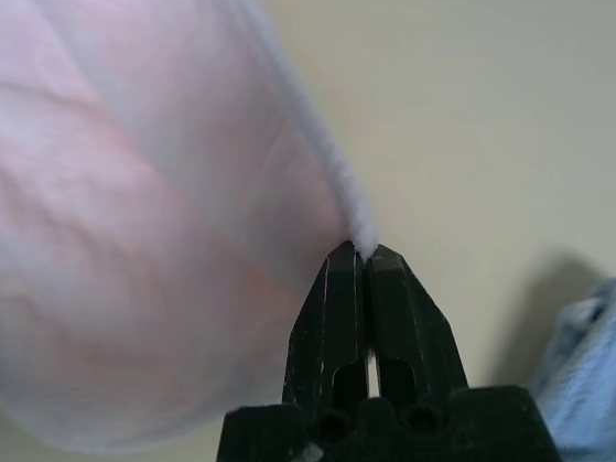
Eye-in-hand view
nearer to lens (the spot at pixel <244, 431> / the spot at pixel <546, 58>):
spot at pixel <244, 431>
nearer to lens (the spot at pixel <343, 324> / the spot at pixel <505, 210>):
spot at pixel <343, 324>
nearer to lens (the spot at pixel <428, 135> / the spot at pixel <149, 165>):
spot at pixel <149, 165>
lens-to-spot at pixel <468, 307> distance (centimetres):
23
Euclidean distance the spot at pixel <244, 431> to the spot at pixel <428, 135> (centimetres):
23
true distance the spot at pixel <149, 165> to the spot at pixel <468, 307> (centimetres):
18
